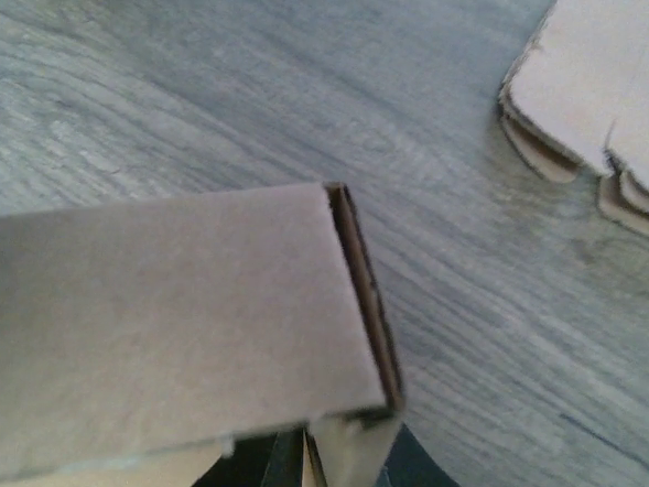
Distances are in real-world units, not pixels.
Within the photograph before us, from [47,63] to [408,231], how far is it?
21.2cm

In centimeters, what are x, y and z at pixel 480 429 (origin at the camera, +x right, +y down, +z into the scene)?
(6.0, 7.2, 16.5)

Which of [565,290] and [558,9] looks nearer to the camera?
[565,290]

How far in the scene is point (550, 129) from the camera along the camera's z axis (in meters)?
0.201

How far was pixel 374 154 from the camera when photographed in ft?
0.723

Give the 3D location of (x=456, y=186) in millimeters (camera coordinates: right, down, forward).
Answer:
(66, -28, 216)

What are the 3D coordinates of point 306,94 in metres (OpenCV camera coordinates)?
(-0.010, -0.081, 0.235)

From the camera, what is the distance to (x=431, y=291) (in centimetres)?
18.9

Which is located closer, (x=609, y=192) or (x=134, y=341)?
(x=134, y=341)

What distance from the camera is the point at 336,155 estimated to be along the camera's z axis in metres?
0.218

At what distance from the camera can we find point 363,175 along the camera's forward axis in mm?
214

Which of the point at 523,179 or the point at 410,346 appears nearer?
the point at 410,346

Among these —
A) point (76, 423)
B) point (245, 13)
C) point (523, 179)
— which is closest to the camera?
point (76, 423)

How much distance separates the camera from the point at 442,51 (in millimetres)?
260

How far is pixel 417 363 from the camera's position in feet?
0.572

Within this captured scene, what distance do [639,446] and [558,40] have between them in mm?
220

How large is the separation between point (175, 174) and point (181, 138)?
0.073 ft

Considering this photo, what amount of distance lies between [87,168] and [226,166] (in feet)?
0.215

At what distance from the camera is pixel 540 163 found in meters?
0.213

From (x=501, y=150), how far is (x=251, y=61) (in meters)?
0.146

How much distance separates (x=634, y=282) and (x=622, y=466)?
8.2cm

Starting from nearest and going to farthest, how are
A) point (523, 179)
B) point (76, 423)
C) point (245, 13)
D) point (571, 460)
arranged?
point (76, 423)
point (571, 460)
point (523, 179)
point (245, 13)

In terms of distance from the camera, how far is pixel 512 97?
22.1 cm
